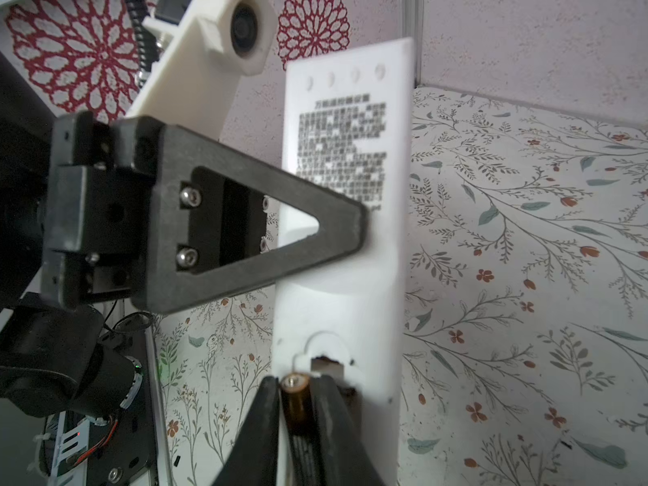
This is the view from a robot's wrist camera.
Operator: I'd like the distance from the camera to the spot at pixel (78, 452). Give it in centimeters. Round it.
Robot: Approx. 28 centimeters
Operator: Determine whether the spot at pixel (218, 109) is located at a distance greater than 30 centimeters from the camera.
Robot: No
Operator: Need depth of the spot at pixel (378, 393) from the camera. Give it in centimeters. Round it.
Robot: Approx. 9 centimeters
Operator: Report the depth value at the spot at pixel (538, 107). Give it in centimeters. Round it.
Robot: Approx. 50 centimeters
Operator: depth check: the spot at pixel (396, 442) beyond the spot at pixel (490, 216)?
Robot: No
